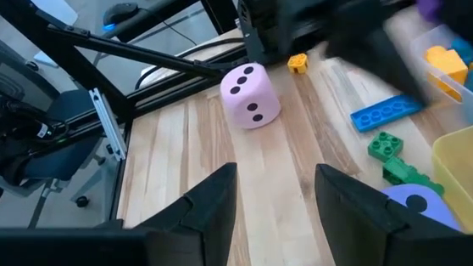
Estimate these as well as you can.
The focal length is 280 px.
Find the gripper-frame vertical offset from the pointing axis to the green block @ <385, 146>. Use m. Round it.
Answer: Down by 0.09 meters.
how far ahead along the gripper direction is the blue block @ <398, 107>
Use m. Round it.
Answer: Roughly 0.28 meters.
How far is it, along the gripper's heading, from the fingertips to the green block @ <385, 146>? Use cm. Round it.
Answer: Roughly 23 centimeters.
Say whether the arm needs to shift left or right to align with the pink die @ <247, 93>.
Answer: Left.
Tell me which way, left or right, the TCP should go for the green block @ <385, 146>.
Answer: Right.
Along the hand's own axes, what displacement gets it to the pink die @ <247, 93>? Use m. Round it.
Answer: Left by 0.02 meters, then down by 0.04 meters, then forward by 0.31 meters.
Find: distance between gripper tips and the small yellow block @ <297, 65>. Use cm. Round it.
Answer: Roughly 43 centimeters.
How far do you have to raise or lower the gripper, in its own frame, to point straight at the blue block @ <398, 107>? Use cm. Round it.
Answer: Down by 5 centimeters.
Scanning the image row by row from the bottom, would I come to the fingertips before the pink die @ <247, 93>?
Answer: Yes.
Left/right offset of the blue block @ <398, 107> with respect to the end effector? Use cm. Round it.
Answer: Right by 20 centimeters.
